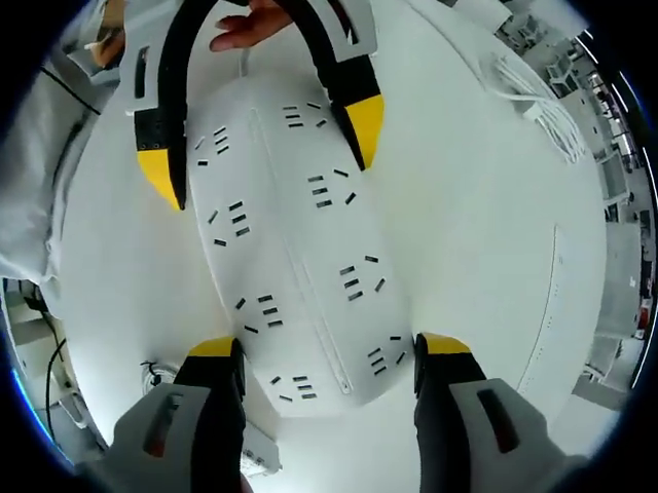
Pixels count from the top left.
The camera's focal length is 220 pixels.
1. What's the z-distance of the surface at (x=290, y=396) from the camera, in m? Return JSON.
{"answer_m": 0.093}
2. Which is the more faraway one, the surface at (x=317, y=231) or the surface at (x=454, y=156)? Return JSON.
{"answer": "surface at (x=454, y=156)"}
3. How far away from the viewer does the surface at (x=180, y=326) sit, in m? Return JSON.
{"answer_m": 0.116}
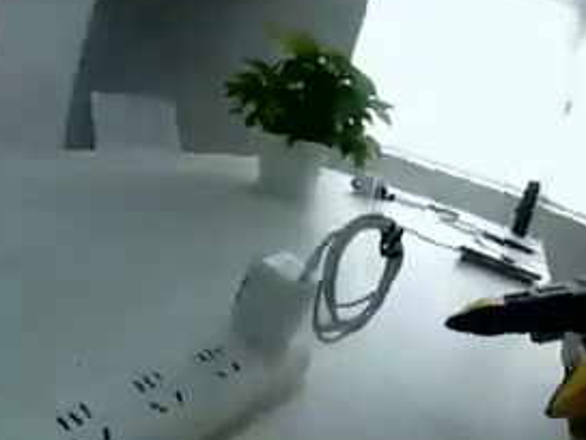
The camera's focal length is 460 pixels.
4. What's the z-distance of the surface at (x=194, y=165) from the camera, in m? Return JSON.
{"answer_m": 1.170}
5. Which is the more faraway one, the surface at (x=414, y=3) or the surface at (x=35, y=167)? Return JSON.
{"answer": "surface at (x=414, y=3)"}
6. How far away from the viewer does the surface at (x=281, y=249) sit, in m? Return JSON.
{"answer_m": 0.584}
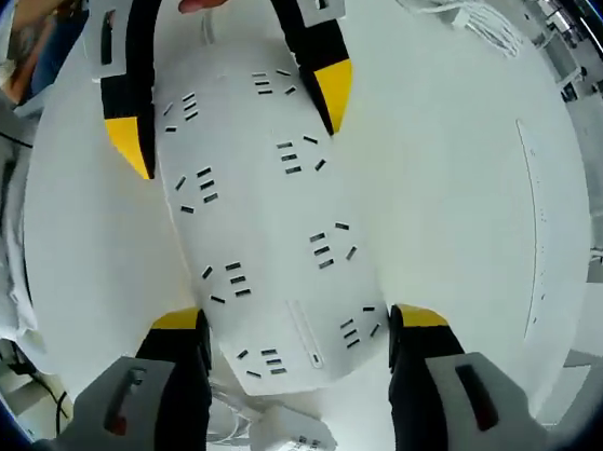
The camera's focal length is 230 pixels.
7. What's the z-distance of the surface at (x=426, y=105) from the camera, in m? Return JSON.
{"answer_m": 0.146}
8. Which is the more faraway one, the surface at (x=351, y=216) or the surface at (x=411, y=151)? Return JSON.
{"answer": "surface at (x=411, y=151)"}
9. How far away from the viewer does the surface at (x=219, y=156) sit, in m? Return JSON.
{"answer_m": 0.099}
